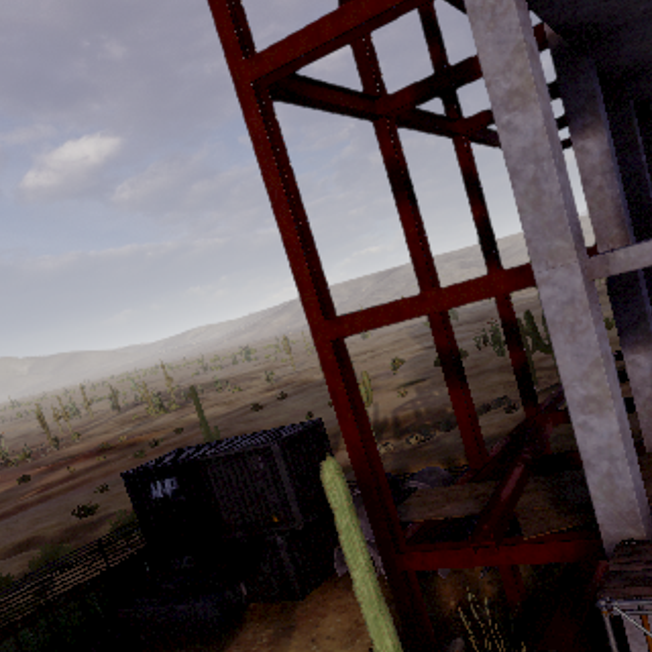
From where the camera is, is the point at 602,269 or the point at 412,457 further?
the point at 412,457

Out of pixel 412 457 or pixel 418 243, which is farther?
pixel 412 457

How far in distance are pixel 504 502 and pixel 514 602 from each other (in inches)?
183

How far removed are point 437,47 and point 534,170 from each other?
33.5 ft

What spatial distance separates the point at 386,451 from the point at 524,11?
123 ft

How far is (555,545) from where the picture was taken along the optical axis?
8818 millimetres

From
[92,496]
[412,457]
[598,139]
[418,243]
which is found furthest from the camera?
[92,496]

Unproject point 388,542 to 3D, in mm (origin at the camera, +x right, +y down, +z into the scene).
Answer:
(1069, 3620, 10542)

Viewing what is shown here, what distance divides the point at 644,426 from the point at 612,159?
4974 millimetres

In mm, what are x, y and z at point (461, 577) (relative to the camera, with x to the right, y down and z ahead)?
(3725, 6889, 16881)

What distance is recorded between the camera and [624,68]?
1395 centimetres

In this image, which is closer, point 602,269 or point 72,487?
point 602,269

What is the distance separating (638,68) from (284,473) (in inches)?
534

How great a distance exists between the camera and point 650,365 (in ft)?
36.8

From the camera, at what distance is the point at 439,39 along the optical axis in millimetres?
17284

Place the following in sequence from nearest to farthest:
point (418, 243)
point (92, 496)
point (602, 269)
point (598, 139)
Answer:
1. point (602, 269)
2. point (598, 139)
3. point (418, 243)
4. point (92, 496)

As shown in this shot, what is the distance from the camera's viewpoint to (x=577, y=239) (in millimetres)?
8135

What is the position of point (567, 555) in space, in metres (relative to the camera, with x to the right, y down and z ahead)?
(3.51, 3.33, 8.73)

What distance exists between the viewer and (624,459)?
7.94m

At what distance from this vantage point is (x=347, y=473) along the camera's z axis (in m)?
35.5

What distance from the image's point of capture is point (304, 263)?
10.5 meters

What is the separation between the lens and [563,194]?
26.3 feet

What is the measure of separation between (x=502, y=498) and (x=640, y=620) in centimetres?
323
